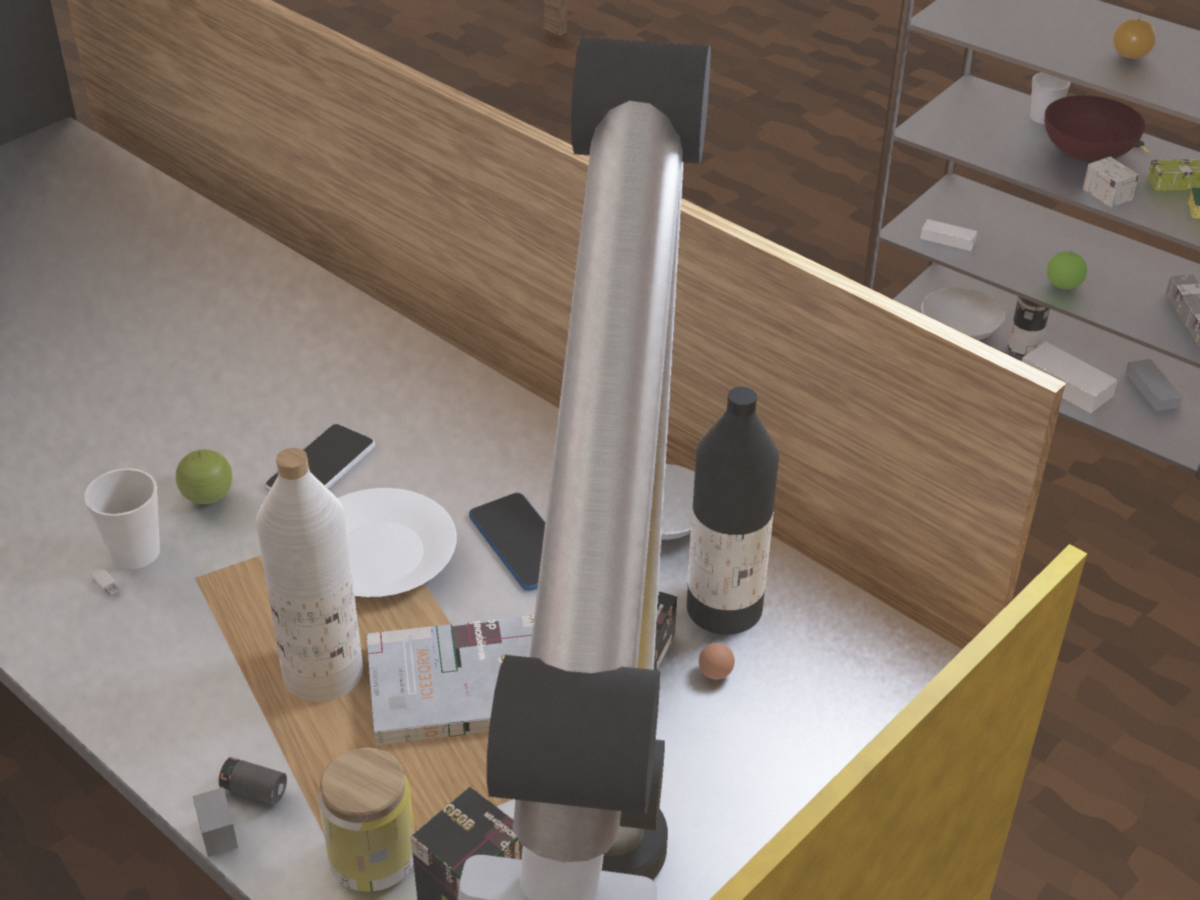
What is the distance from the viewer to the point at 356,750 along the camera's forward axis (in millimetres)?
1574

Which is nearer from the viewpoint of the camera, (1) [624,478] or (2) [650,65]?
(1) [624,478]

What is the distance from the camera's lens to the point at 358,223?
237.9 cm

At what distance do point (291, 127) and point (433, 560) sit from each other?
0.786 m

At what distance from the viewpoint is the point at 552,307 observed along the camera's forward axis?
7.067 feet

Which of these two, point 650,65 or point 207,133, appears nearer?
point 650,65

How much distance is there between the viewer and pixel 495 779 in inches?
37.54

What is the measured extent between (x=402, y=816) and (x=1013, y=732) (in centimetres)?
66.9

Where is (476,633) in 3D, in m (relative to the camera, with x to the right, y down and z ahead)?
(-0.137, 0.204, 1.828)

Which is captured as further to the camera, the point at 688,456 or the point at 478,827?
the point at 688,456

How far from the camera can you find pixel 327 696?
1775 mm

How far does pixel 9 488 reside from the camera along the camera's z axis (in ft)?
6.678

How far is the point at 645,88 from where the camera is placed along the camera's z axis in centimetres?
116.2

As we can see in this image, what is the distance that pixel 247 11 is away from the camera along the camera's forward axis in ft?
7.582

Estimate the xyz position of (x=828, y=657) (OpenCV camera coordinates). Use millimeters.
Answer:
(255, 231, 1837)

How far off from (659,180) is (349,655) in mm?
804

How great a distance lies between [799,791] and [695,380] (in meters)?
0.554
